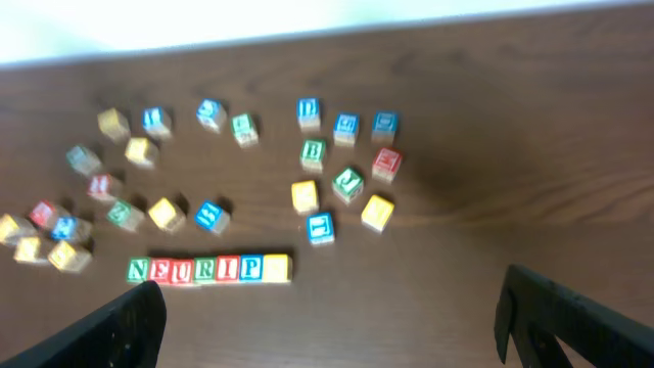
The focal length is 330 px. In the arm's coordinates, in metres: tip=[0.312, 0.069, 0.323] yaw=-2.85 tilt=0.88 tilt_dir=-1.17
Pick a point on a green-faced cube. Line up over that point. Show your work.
Green-faced cube: at (348, 180)
Spot straight below the gripper: (362, 332)
Error right in the image ≈ -0.009 m
Error up in the image ≈ 0.179 m
Image right, in the arm's axes = (cos(yaw), sin(yaw)) = (cos(-2.85), sin(-2.85)) = (-0.958, -0.287)
Image up, in the arm's axes = (-sin(yaw), cos(yaw)) = (0.287, -0.958)
Move = error right × image right + error up × image up = -0.009 × (-0.958, -0.287) + 0.179 × (0.287, -0.958) = (0.060, -0.169) m
New position = tip + move = (0.312, 0.069) + (0.060, -0.169) = (0.372, -0.100) m
Length of the move = √(0.060² + (-0.169)²) = 0.179 m
Lined up to begin with (within 0.02 m)? 0.179 ≥ 0.02, so no
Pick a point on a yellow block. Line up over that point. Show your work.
Yellow block: at (276, 261)
Spot straight below the gripper: (362, 332)
Error right in the image ≈ -0.100 m
Error up in the image ≈ 0.078 m
Image right, in the arm's axes = (cos(yaw), sin(yaw)) = (cos(-2.85), sin(-2.85)) = (-0.958, -0.287)
Image up, in the arm's axes = (-sin(yaw), cos(yaw)) = (0.287, -0.958)
Move = error right × image right + error up × image up = -0.100 × (-0.958, -0.287) + 0.078 × (0.287, -0.958) = (0.118, -0.046) m
New position = tip + move = (0.312, 0.069) + (0.118, -0.046) = (0.430, 0.023) m
Length of the move = √(0.118² + (-0.046)²) = 0.127 m
Lined up to begin with (within 0.02 m)? 0.127 ≥ 0.02, so no
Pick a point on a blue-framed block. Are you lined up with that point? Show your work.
Blue-framed block: at (250, 270)
Spot straight below the gripper: (362, 332)
Error right in the image ≈ -0.131 m
Error up in the image ≈ 0.068 m
Image right, in the arm's axes = (cos(yaw), sin(yaw)) = (cos(-2.85), sin(-2.85)) = (-0.958, -0.287)
Image up, in the arm's axes = (-sin(yaw), cos(yaw)) = (0.287, -0.958)
Move = error right × image right + error up × image up = -0.131 × (-0.958, -0.287) + 0.068 × (0.287, -0.958) = (0.145, -0.028) m
New position = tip + move = (0.312, 0.069) + (0.145, -0.028) = (0.457, 0.041) m
Length of the move = √(0.145² + (-0.028)²) = 0.148 m
Lined up (within 0.02 m)? 0.148 ≥ 0.02, so no
